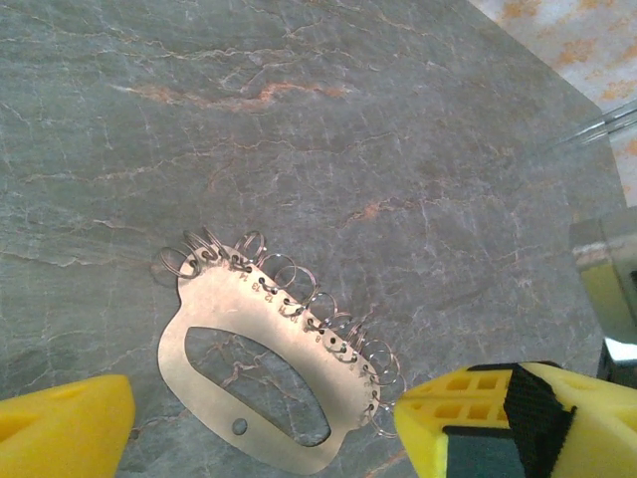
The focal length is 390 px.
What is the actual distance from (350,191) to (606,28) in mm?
527

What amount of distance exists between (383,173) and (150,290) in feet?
0.66

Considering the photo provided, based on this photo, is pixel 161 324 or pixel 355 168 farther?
pixel 355 168

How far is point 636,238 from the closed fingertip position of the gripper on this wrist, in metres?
0.10

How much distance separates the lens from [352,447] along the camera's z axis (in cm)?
23.5

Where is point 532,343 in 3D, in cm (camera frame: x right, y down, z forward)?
(21.0, 9.9, 37.2)

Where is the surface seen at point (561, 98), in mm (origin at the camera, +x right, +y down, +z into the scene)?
(383, -219, 599)

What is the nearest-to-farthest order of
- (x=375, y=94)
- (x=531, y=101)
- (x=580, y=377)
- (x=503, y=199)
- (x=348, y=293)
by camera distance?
(x=580, y=377) < (x=348, y=293) < (x=375, y=94) < (x=503, y=199) < (x=531, y=101)

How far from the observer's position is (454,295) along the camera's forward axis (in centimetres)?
32.7

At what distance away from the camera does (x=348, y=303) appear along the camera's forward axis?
0.864 feet

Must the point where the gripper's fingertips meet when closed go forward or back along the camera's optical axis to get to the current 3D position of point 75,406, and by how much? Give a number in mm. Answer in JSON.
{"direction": "back", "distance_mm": 17}

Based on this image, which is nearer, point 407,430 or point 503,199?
point 407,430

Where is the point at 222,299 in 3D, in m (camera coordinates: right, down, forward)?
(-0.050, 0.032, 0.214)

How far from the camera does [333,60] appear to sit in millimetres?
322

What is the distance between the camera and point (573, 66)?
1.989 ft

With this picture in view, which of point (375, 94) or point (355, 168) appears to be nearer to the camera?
point (355, 168)

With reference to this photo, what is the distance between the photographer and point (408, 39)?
0.40 meters

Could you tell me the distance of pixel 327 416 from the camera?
23.1 cm

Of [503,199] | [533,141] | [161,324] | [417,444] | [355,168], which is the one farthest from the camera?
[533,141]

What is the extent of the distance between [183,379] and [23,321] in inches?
2.92

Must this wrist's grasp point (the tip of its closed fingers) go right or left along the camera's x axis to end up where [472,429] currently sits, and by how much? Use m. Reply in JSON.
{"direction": "right", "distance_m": 0.056}

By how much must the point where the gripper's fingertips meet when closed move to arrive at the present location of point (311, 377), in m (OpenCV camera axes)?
(-0.003, 0.047, 0.138)

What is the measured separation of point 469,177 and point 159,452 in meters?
0.35

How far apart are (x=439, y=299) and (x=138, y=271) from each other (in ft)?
0.74

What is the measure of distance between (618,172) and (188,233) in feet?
2.60

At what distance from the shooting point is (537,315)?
39.2cm

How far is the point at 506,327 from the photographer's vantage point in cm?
35.6
